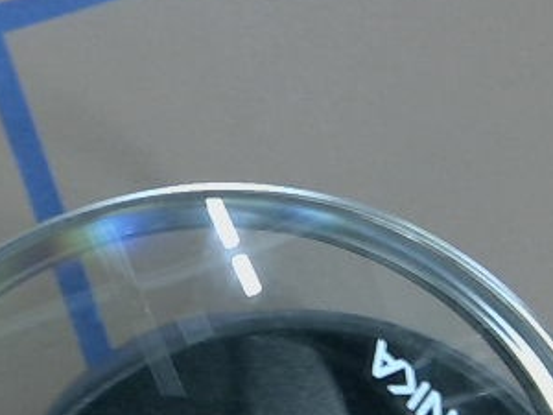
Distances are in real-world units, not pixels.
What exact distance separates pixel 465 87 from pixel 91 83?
13.4 centimetres

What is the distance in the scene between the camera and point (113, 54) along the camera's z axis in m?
0.293

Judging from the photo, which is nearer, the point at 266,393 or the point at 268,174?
the point at 266,393

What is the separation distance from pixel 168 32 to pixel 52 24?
0.039 meters

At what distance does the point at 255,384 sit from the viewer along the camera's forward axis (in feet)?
0.738

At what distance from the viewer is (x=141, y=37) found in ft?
0.970

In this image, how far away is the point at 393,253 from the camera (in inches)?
8.55

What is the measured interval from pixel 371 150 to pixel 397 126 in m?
0.013

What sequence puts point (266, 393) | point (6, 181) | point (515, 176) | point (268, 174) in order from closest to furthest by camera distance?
1. point (266, 393)
2. point (6, 181)
3. point (268, 174)
4. point (515, 176)

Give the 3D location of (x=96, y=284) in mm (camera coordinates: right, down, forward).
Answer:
(-59, 25, 276)

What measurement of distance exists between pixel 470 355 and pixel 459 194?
10.2cm

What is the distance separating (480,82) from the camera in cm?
32.3

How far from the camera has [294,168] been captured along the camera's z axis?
30.6 cm

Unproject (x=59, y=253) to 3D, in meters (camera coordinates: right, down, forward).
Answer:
(-0.053, 0.011, 0.206)

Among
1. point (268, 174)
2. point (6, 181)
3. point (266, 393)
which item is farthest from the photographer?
point (268, 174)

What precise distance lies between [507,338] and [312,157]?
0.363 feet

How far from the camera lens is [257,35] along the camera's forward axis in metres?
0.305

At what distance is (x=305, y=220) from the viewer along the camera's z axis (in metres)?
0.216

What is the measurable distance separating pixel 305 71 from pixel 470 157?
0.069 metres

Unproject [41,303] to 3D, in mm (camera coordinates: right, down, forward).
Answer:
(-76, 31, 271)

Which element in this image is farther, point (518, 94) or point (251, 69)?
point (518, 94)

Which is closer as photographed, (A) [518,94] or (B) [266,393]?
(B) [266,393]

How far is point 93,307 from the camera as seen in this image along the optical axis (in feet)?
0.904
